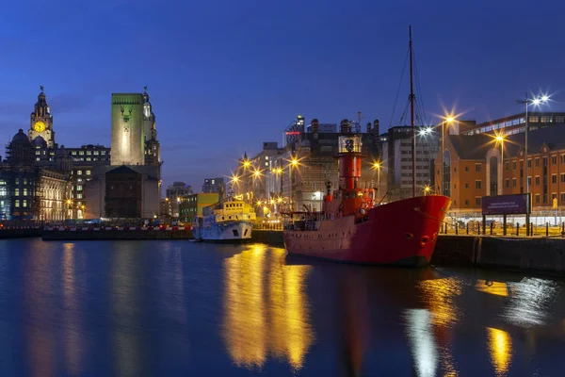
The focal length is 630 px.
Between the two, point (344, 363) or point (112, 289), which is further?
point (112, 289)

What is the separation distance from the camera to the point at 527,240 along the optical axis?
129ft

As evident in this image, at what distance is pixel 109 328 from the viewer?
2594 cm

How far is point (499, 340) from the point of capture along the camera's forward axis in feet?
73.7

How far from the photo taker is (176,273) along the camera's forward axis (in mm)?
48469

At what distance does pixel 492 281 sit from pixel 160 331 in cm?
2132

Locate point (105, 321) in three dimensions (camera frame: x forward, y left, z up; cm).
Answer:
(2745, 764, -577)

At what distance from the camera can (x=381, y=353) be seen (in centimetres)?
2094

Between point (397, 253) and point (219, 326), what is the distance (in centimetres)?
2014

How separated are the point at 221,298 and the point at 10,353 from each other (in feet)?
46.3

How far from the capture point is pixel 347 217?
4653cm

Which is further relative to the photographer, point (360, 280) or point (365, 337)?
point (360, 280)

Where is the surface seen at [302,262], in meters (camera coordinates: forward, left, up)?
(55.34, -1.77, -6.45)

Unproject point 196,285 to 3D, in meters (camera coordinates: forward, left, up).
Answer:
(40.94, 5.56, -6.23)

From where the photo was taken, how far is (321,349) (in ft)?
71.2

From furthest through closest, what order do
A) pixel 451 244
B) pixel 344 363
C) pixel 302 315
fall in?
pixel 451 244 → pixel 302 315 → pixel 344 363

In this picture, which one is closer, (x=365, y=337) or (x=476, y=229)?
(x=365, y=337)

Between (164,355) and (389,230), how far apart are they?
2396cm

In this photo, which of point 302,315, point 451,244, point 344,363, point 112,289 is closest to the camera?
point 344,363

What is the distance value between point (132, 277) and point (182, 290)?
29.6ft

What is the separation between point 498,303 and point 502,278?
9288 millimetres

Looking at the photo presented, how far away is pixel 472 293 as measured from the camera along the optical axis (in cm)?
3319

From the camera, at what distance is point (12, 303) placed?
33.0 metres
